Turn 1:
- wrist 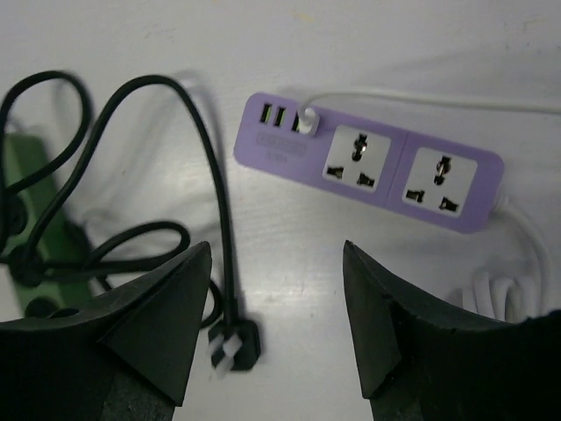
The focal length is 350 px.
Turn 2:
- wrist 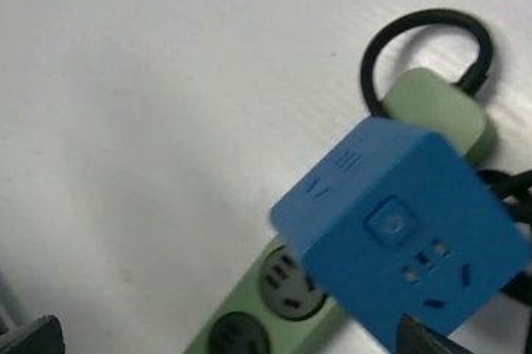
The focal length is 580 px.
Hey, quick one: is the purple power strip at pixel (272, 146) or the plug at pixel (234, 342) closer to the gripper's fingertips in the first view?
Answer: The purple power strip.
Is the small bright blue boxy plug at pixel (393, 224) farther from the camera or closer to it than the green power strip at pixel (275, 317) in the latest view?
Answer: Closer.
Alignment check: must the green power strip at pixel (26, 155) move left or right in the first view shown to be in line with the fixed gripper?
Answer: Right.
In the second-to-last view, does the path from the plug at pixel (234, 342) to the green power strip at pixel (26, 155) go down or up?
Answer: Up.
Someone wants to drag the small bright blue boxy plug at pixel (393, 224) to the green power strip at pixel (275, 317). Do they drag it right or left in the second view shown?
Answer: Left.
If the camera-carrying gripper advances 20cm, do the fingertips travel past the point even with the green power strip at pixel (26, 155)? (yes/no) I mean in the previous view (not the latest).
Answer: Yes.
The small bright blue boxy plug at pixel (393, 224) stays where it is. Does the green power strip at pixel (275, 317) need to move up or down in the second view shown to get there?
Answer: Up.
